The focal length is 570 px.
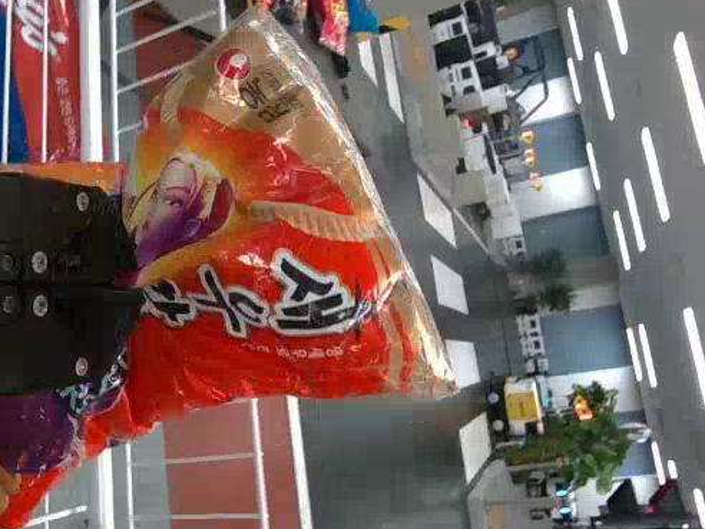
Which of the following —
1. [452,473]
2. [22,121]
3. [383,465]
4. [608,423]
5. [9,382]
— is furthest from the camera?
[608,423]

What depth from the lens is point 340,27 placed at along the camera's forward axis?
1416 mm

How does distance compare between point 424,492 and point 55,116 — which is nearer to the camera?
point 55,116

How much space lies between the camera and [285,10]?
1089 millimetres

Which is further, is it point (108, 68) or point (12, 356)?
point (108, 68)

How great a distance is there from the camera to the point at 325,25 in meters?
1.359

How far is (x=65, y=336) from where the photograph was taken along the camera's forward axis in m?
0.139

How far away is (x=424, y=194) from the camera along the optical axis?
622.6 cm

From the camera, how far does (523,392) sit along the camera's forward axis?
6.915 metres

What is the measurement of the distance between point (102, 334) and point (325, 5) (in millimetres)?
1343

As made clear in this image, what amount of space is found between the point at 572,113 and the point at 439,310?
161.64 inches

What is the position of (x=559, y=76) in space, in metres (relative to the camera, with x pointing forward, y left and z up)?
(8.122, -2.906, 2.645)

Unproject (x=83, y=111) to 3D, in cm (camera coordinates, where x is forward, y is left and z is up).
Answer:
(34.3, 16.6, 9.5)

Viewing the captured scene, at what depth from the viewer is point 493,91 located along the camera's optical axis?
23.875ft

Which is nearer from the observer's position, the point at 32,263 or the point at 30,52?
the point at 32,263

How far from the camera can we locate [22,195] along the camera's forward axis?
4.73 inches

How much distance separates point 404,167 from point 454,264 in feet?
5.274

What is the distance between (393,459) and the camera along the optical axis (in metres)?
3.901

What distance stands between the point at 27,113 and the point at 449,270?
247.29 inches

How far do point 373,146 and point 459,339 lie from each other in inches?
96.83

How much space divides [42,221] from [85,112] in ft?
0.812

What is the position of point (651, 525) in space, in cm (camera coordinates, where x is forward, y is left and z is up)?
(456.2, -240.5, -211.1)

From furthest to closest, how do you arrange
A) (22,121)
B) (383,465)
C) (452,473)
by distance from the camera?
(452,473), (383,465), (22,121)
